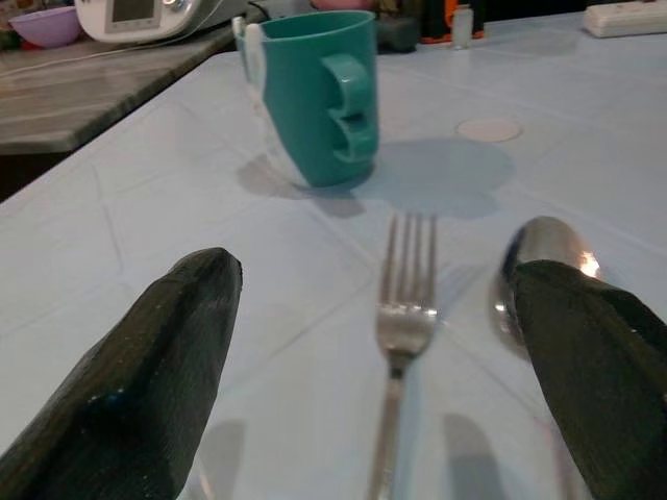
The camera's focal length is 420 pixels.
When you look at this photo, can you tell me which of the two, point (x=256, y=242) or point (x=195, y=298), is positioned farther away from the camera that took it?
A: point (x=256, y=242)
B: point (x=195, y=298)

A: point (x=256, y=242)

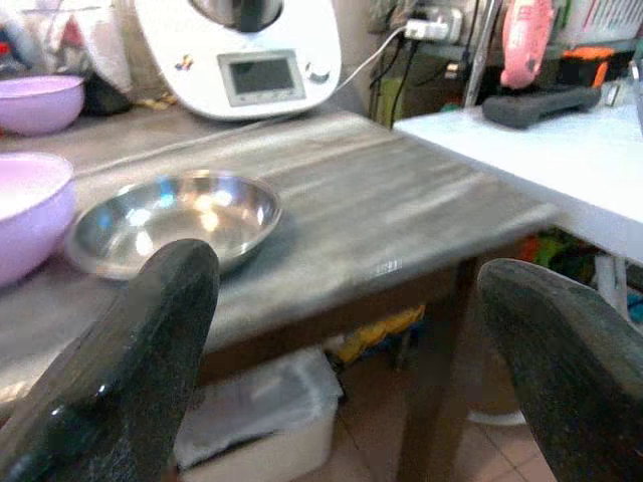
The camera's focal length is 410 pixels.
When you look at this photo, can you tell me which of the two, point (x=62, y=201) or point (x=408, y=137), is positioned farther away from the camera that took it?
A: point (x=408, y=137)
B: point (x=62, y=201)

A: point (x=408, y=137)

